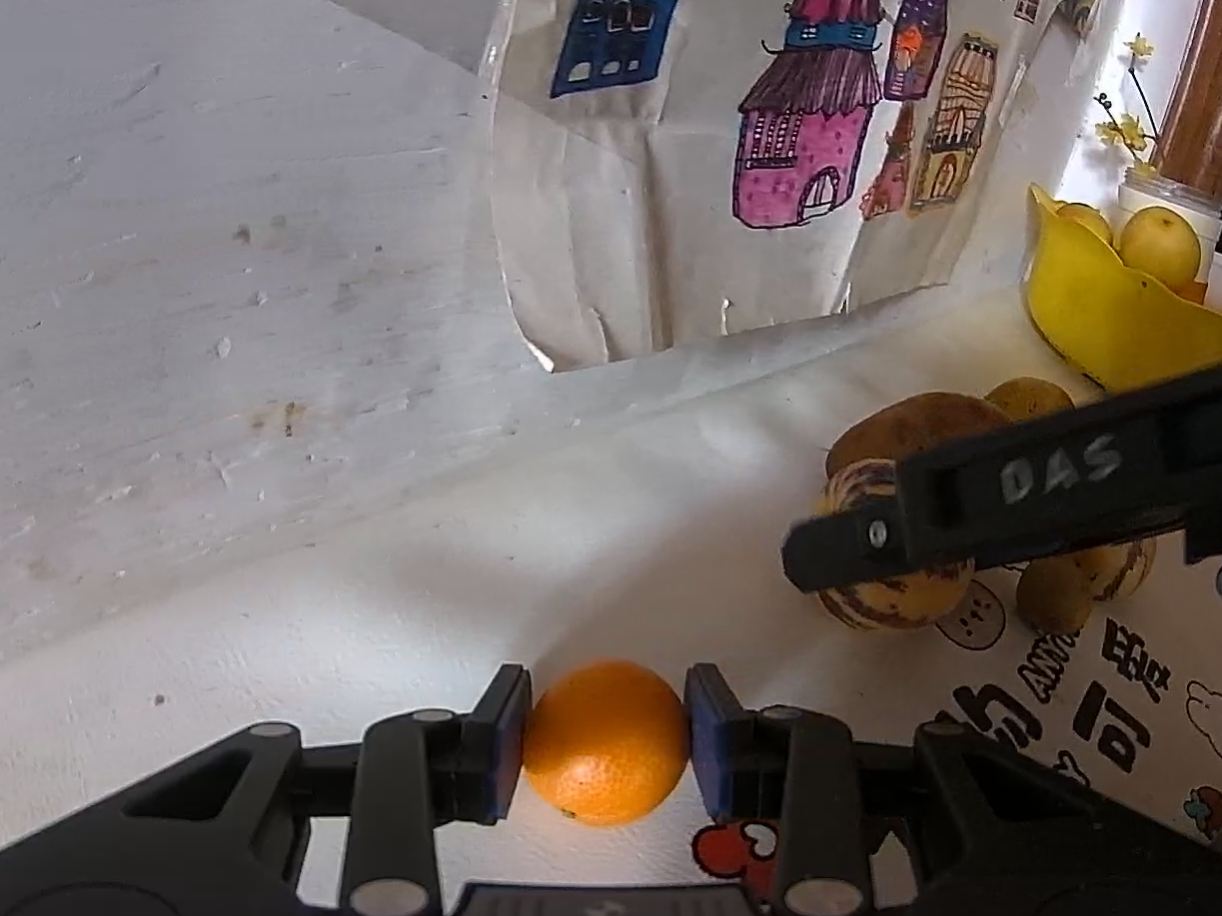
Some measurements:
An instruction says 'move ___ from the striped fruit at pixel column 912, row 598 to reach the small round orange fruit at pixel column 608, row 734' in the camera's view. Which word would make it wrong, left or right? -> Right.
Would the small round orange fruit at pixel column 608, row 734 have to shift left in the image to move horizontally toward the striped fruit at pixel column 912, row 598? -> No.
